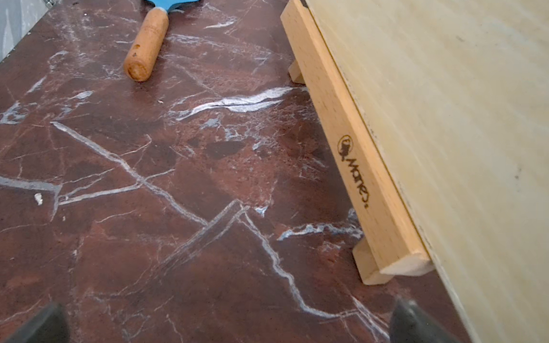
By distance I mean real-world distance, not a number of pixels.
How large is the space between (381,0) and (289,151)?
0.340 ft

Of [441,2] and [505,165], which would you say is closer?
[505,165]

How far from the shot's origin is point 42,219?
177 millimetres

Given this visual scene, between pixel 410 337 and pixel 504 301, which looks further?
pixel 504 301

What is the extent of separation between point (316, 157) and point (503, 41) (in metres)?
0.12

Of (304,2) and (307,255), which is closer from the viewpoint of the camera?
(307,255)

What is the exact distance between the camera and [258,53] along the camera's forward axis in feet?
0.96

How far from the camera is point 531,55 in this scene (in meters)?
0.12

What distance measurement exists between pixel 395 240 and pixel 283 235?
6.9 cm

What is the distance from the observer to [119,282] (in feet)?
0.55

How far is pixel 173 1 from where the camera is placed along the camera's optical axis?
31.1cm

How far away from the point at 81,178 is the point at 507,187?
216 millimetres

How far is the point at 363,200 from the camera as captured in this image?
16.1 cm

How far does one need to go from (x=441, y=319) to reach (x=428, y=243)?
0.207ft

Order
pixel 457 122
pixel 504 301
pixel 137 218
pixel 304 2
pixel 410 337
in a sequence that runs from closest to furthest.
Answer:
pixel 410 337 < pixel 504 301 < pixel 457 122 < pixel 137 218 < pixel 304 2

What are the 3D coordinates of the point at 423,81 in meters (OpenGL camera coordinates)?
(0.066, 0.039, -0.156)

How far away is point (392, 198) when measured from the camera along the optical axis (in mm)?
154

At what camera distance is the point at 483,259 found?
128 millimetres

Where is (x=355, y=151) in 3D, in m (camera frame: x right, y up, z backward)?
(0.039, 0.011, -0.169)

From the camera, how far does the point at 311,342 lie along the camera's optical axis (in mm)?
169

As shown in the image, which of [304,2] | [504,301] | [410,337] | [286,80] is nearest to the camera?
[410,337]

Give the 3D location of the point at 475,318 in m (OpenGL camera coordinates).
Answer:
(0.067, -0.046, -0.127)

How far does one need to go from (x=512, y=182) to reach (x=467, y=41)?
57mm
